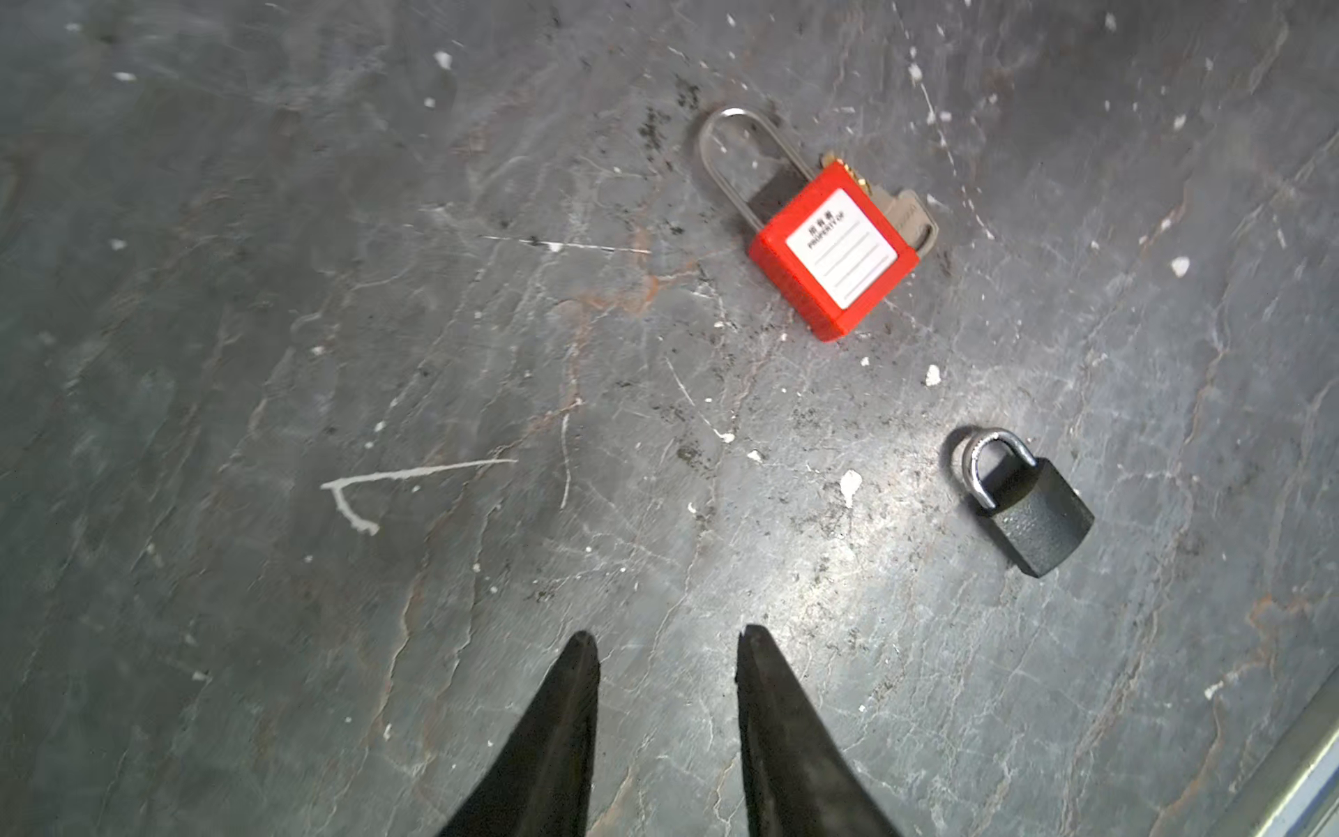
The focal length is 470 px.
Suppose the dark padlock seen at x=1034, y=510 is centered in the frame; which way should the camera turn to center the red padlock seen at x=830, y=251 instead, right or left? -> Left
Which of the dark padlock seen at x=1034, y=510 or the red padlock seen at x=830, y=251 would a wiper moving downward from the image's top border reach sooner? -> The red padlock
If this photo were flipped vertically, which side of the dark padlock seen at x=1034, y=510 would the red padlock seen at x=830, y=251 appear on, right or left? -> Left
